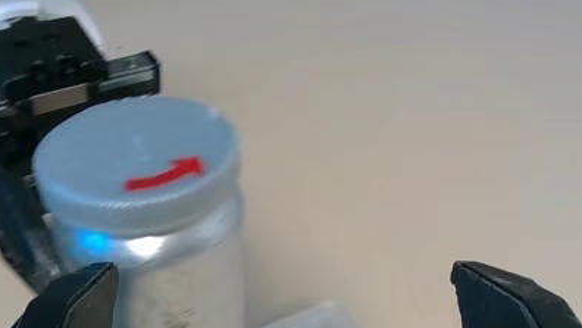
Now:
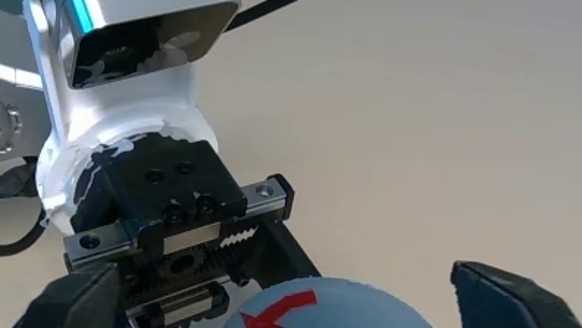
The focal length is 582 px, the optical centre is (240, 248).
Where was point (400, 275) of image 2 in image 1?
[323, 190]
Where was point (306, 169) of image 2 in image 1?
[234, 105]
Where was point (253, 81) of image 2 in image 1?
[183, 30]
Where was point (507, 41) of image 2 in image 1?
out of view
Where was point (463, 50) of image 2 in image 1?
out of view
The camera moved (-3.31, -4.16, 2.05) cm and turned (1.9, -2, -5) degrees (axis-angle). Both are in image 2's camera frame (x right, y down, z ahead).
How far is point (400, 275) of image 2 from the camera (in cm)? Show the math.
In image 1: (323, 190)
Lens distortion: small
Corrected for the turn = (323, 190) rotated by (-1.9, 2, 5) degrees = (348, 217)
Shift in y = 217 - 275 = -58 px
Pixels from centre = 217 - 248 = -31 px
Depth = (focal length * move down - pixels from centre * move ahead) / shift = (582 * (-4.16) - (-31) * 2.05) / (-58) = (-2421.12 - (-63.55)) / (-58) = -2357.57 / (-58) = 40.6 cm
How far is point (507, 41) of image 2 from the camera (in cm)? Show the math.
In image 1: out of view, so can't triangulate
Depth ≈ 67.8 cm
